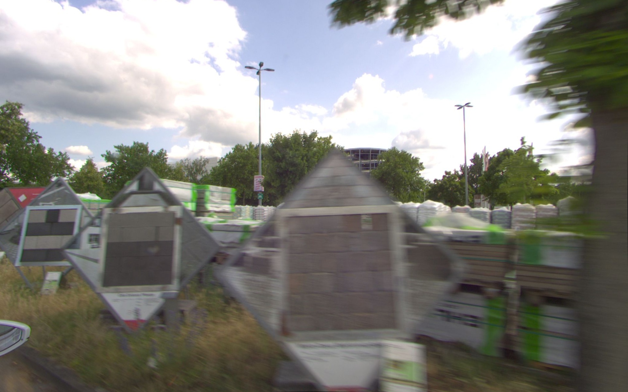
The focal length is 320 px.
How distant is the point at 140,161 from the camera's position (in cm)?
4360

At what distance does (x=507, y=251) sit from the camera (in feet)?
9.58

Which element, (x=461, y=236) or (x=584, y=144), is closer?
(x=584, y=144)

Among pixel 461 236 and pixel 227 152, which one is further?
pixel 227 152

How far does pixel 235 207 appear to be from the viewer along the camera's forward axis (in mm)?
7163

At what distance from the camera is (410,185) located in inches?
2453

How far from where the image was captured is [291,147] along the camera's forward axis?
2229 cm

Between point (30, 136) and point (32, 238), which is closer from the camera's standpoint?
point (32, 238)

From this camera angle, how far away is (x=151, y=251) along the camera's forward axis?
3.57 m

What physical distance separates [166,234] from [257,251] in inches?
50.8

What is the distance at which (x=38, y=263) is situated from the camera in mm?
4803

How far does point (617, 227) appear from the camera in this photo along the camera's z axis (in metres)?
1.51

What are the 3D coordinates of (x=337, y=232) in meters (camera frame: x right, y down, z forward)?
(0.17, 0.22, 2.36)

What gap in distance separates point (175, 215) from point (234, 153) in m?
46.4

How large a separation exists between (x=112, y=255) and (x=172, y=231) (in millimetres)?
698

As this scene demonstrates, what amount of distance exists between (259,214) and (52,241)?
1637 centimetres

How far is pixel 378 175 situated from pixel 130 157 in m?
40.2

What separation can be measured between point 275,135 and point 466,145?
2234 cm

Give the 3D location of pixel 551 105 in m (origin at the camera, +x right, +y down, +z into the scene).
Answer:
(1.31, -0.51, 1.78)

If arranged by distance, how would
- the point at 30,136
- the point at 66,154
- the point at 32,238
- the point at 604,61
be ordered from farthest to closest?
1. the point at 66,154
2. the point at 30,136
3. the point at 32,238
4. the point at 604,61

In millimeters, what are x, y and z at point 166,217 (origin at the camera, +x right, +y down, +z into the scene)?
(-1685, 169, 3657)

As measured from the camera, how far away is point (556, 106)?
1.85 m

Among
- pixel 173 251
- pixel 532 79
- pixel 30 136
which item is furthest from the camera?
pixel 30 136
